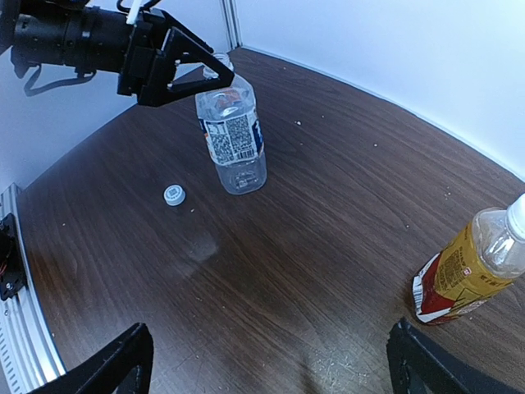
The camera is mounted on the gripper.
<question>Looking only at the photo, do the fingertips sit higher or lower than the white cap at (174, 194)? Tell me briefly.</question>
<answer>In the photo, the fingertips appear lower than the white cap at (174, 194).</answer>
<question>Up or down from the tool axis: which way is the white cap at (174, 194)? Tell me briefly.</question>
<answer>The gripper should go down.</answer>
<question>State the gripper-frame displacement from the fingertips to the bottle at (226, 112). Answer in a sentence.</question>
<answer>I can touch the bottle at (226, 112) with my fingertips by moving 4.4 centimeters left, 5.3 centimeters up and 23.0 centimeters forward.</answer>
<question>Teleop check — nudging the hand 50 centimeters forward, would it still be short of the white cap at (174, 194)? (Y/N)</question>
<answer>N</answer>
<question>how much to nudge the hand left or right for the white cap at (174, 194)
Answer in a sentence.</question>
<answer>I need to move sideways to line up with the white cap at (174, 194), and the move is 13.7 centimeters left.</answer>
